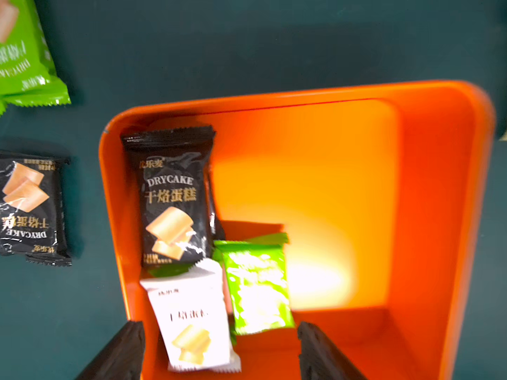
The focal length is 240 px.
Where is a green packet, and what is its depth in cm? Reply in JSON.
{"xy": [2, 26], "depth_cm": 14.3}
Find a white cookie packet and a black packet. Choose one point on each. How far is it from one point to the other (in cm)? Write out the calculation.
White cookie packet: pixel (186, 297), depth ≈ 15.5 cm
Black packet: pixel (24, 177), depth ≈ 16.1 cm
Offset across the image ≈ 13.4 cm
Depth offset = 16.1 - 15.5 = 0.6 cm
Total distance = √(offset across the image² + depth offset²) = √(13.4² + 0.6²) = 13.4 cm
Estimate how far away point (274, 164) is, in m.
0.168
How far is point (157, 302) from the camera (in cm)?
15.5
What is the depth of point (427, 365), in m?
0.146
